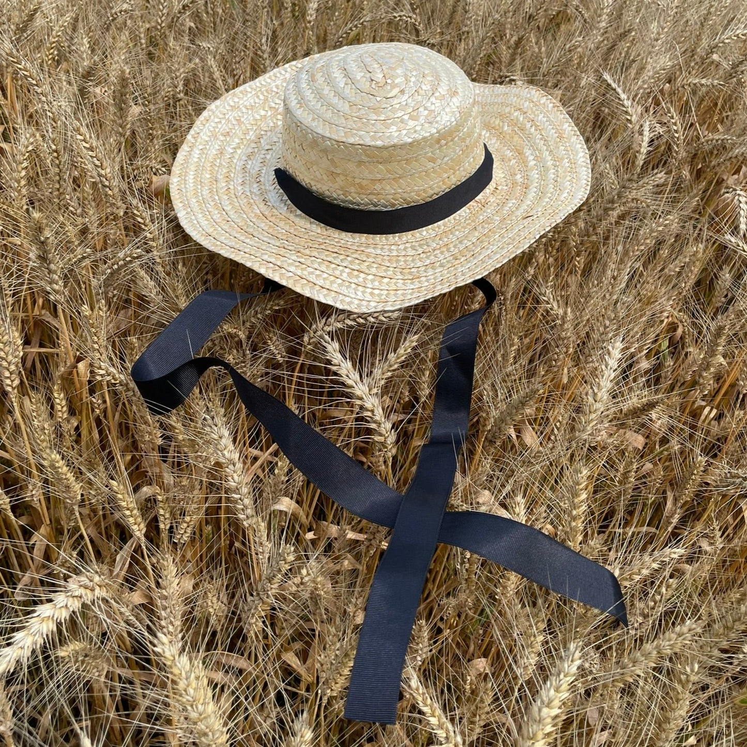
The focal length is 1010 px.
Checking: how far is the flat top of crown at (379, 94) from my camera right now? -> approximately 34 in
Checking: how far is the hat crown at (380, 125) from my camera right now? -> approximately 33 in
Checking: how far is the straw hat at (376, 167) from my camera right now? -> approximately 34 in
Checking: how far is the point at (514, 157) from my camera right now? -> approximately 39 in
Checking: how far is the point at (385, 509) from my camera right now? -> approximately 32 in
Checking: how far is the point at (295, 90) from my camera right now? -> approximately 35 in
